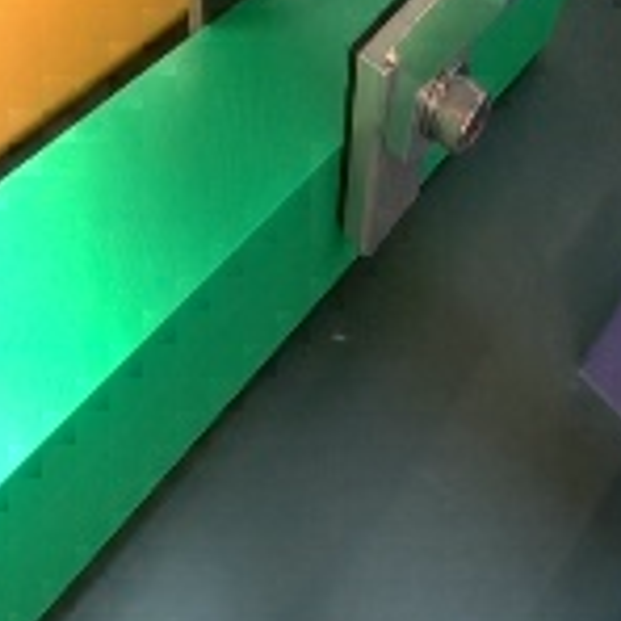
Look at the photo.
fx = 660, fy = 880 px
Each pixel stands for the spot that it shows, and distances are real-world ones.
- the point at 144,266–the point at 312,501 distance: 5 cm
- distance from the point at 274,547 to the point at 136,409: 4 cm
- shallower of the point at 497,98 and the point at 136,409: the point at 136,409
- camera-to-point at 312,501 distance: 14 cm
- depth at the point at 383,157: 13 cm
